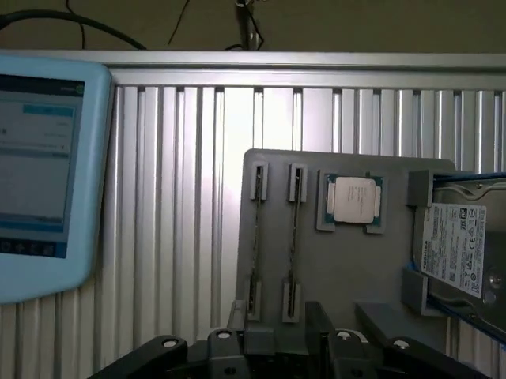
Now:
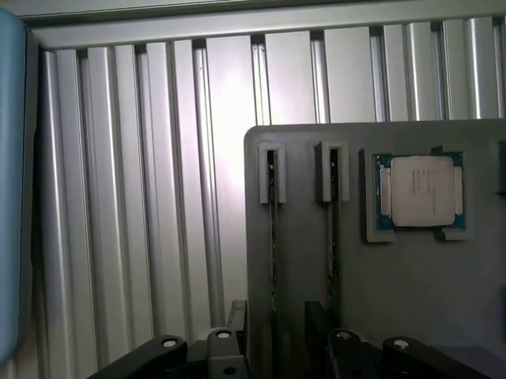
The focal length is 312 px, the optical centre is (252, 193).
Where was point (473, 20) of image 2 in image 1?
[401, 91]
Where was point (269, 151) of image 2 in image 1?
[258, 167]
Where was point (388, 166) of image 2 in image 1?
[334, 182]
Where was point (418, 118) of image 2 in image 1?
[360, 152]
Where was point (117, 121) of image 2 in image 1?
[160, 136]
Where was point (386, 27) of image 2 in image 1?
[344, 90]
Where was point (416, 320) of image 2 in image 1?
[345, 284]
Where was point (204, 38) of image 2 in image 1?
[223, 87]
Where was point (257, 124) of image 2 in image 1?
[253, 147]
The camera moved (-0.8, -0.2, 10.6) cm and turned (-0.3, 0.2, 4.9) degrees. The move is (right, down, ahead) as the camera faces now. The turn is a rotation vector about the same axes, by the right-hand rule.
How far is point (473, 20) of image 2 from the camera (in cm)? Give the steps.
Match in image 1: (401, 91)
Lens distortion: small
Without the rotation = (401, 91) rotated by (0.3, -0.2, -4.9) degrees = (391, 77)
Parallax in x = 391 - 473 = -82 px
Pixels from centre = 391 - 252 = 139 px
Depth = (focal length * move right - pixels from centre * move ahead) / parallax = (312 * (-0.8) - 139 * 10.6) / (-82) = (-249.6 - 1473.4) / (-82) = -1723 / (-82) = 21.0 cm
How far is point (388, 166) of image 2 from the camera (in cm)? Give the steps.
Match in image 1: (334, 182)
Lens distortion: small
Without the rotation = (334, 182) rotated by (0.3, -0.2, -4.9) degrees = (332, 173)
Parallax in x = 332 - 388 = -56 px
Pixels from centre = 332 - 252 = 80 px
Depth = (focal length * move right - pixels from centre * move ahead) / parallax = (312 * (-0.8) - 80 * 10.6) / (-56) = (-249.6 - 848) / (-56) = -1097.6 / (-56) = 19.6 cm
